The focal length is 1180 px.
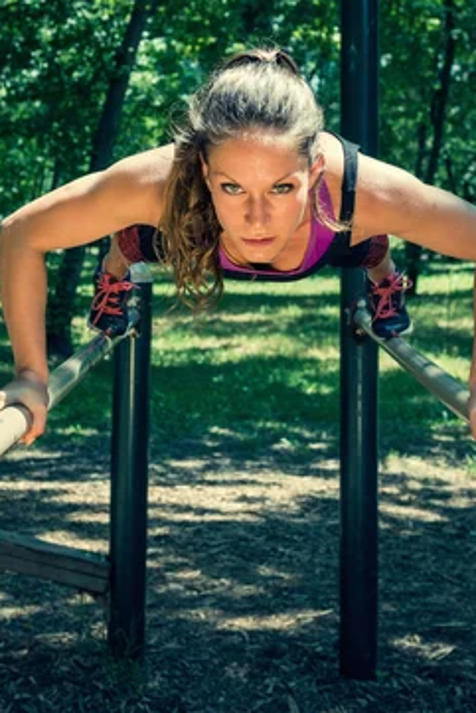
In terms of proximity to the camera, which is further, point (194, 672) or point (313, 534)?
point (313, 534)

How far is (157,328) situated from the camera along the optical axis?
15961 mm

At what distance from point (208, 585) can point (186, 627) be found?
51cm

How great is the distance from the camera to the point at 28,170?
72.0 feet

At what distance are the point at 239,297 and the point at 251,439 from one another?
14.7 meters

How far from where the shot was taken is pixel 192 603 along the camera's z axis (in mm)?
4778

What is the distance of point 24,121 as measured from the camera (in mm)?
12874

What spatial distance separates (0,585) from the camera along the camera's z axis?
16.6 feet

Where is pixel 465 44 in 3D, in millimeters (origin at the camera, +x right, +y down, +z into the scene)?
(4112, -5649, 21256)

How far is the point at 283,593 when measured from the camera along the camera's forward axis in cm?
492

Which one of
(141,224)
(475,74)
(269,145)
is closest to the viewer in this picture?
(269,145)

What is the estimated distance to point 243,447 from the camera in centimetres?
799

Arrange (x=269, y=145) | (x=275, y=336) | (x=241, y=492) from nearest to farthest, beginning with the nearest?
(x=269, y=145) < (x=241, y=492) < (x=275, y=336)

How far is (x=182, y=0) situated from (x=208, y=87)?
34.6 feet

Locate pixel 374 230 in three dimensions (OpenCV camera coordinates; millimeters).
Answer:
(337, -313, 2914)

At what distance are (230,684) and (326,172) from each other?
198cm

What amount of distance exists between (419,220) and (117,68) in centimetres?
910

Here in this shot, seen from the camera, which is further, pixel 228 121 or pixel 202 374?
pixel 202 374

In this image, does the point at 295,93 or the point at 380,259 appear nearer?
the point at 295,93

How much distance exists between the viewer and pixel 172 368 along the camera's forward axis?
11.8 m

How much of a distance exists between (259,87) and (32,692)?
225cm

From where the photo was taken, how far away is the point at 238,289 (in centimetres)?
2516

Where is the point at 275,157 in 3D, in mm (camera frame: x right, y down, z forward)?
(81, -430, 2543)
